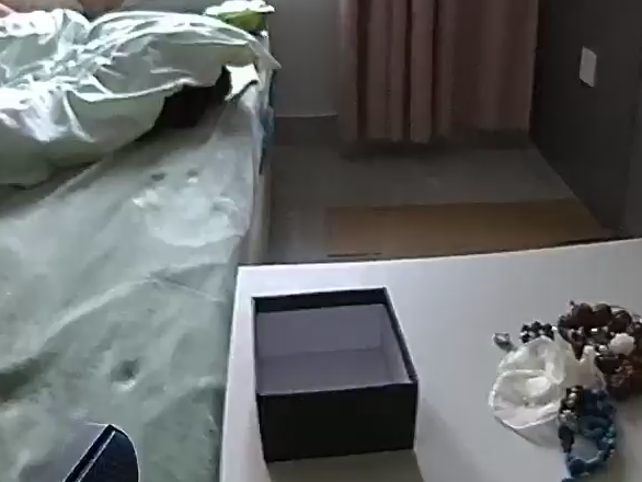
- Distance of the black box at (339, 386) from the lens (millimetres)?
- 419 millimetres
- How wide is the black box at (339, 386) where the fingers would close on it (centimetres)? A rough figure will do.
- 10 centimetres
